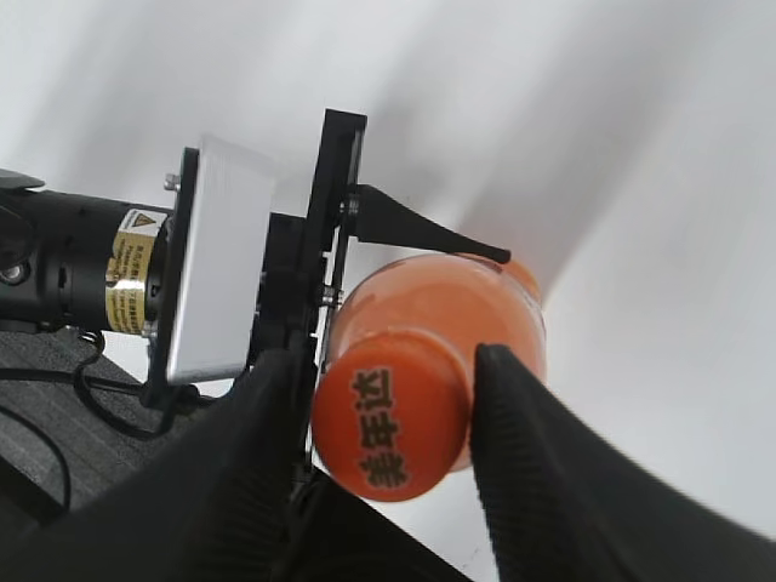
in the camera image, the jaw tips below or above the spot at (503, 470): Above.
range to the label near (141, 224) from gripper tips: 16 centimeters.
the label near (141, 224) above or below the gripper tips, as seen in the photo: Above.
